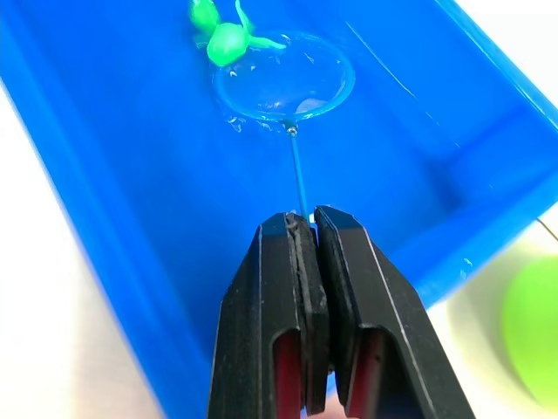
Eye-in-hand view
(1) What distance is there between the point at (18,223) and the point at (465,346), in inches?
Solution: That's roughly 9.9 inches.
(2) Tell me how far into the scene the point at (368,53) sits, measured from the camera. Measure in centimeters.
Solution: 20.8 centimeters from the camera.
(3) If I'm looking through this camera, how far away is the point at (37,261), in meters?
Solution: 0.176 meters from the camera.
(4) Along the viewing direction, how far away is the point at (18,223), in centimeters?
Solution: About 18.1 centimeters.
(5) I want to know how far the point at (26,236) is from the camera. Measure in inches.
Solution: Close to 7.1 inches.
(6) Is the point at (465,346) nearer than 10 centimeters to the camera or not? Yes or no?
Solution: no
